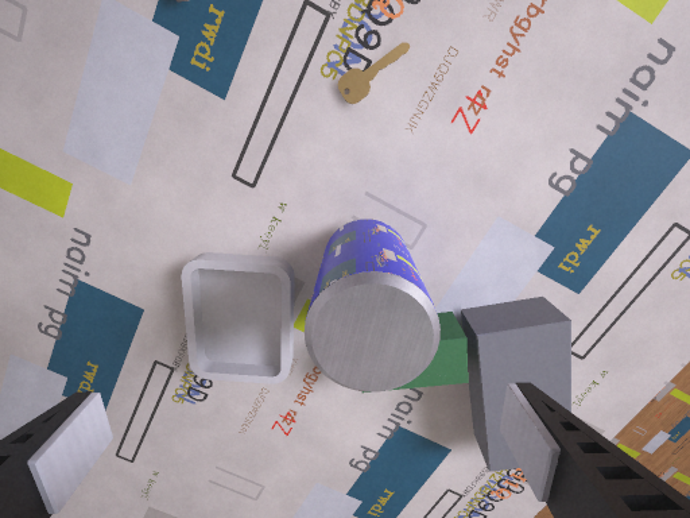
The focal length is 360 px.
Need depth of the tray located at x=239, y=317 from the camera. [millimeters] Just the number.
304

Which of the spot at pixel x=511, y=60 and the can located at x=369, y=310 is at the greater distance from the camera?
spot at pixel x=511, y=60

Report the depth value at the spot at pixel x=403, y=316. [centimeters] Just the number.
16.7

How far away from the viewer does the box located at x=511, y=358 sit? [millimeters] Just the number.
264

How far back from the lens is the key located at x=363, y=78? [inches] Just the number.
9.6

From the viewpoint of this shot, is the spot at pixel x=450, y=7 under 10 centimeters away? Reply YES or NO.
NO

